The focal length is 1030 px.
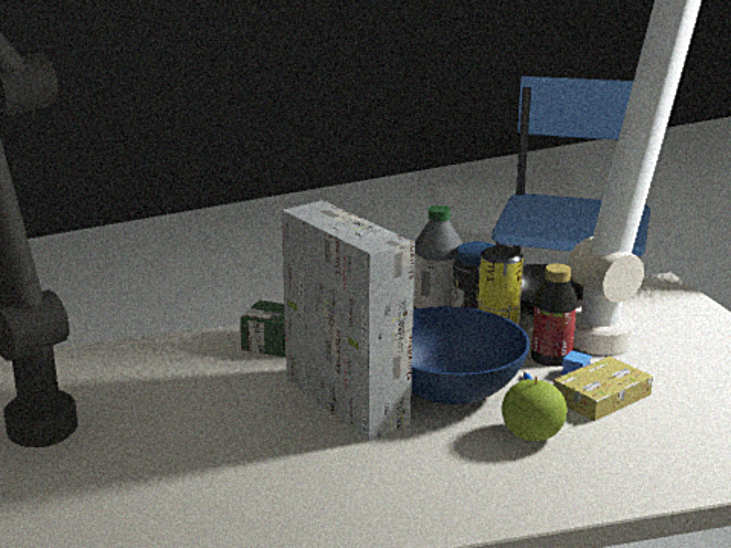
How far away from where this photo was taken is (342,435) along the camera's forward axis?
1172 millimetres

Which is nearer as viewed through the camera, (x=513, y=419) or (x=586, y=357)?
(x=513, y=419)

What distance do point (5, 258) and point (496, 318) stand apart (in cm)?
60.3

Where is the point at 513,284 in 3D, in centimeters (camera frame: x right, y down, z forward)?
(18.6, 1.4, 132.3)

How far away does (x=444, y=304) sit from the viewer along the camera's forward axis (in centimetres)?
143.5

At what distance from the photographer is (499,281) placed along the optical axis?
1.318 meters

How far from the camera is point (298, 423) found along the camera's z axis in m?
1.195

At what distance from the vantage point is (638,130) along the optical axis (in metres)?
1.279

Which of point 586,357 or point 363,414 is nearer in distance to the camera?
point 363,414

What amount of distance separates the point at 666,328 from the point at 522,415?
15.22 inches

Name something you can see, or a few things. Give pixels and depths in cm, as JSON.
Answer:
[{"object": "bottle", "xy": [554, 318], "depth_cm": 130.5}, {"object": "can", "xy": [501, 281], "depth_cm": 131.7}, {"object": "box", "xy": [603, 388], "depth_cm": 122.6}]

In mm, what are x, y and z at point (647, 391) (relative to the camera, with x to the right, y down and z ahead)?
(334, 140, 1260)

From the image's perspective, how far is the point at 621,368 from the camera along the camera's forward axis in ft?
4.171

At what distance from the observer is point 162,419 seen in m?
1.200

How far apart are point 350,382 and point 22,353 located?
1.201ft

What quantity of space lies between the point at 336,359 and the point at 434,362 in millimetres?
186

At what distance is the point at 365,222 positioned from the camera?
116.1 centimetres
